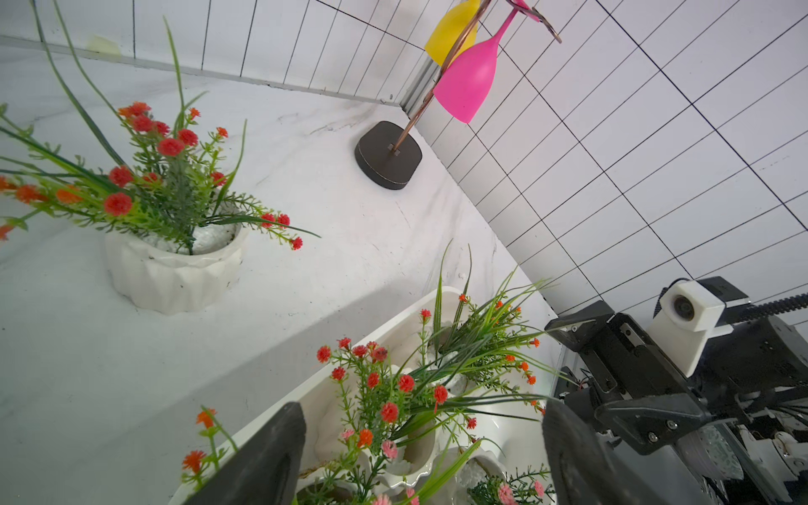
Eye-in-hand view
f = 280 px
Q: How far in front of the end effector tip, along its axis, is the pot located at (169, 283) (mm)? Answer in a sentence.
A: The pot located at (169, 283) lies ahead of the gripper tips, along the gripper axis, by 117 millimeters.
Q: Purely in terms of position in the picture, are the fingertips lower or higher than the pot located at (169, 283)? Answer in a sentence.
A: The fingertips are lower in the picture.
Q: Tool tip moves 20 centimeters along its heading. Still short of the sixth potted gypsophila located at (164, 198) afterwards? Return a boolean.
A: False
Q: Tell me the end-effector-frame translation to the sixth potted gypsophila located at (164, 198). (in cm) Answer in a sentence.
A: You'd move 14.7 centimeters to the left, 4.1 centimeters up and 9.8 centimeters forward.
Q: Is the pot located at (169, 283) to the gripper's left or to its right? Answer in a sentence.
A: With respect to the fingers, the pot located at (169, 283) is located on the left.
